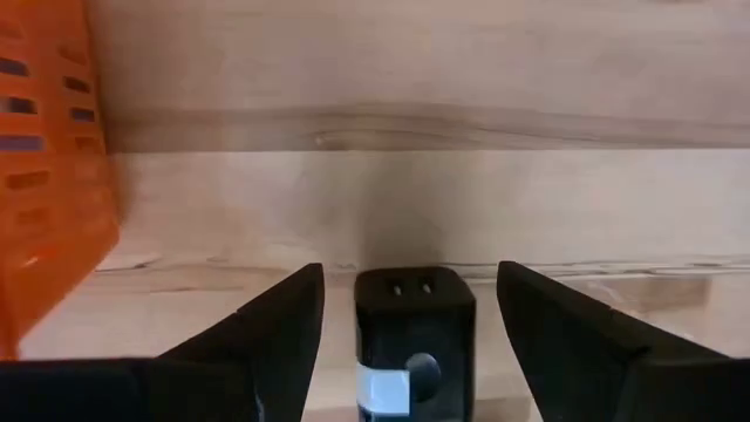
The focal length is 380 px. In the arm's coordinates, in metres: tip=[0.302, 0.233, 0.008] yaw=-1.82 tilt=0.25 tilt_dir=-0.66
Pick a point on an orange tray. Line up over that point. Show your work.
Orange tray: pixel (59, 216)
Going straight down, the gripper lands at: (421, 277)
Error right in the picture ≈ -0.084 m
Error up in the picture ≈ 0.021 m
Picture right, in the arm's axes = (cos(yaw), sin(yaw)) = (cos(-1.82), sin(-1.82)) = (-0.247, -0.969)
Picture up, in the arm's axes = (-sin(yaw), cos(yaw)) = (0.969, -0.247)
Move = error right · picture right + error up · picture up = -0.084 · (-0.247, -0.969) + 0.021 · (0.969, -0.247) = (0.041, 0.076) m
Goal = tip + move = (0.302, 0.233) + (0.041, 0.076) = (0.343, 0.309) m
Length of the move = √(0.041² + 0.076²) = 0.086 m
Already lined up (within 0.02 m)? 0.086 ≥ 0.02, so no
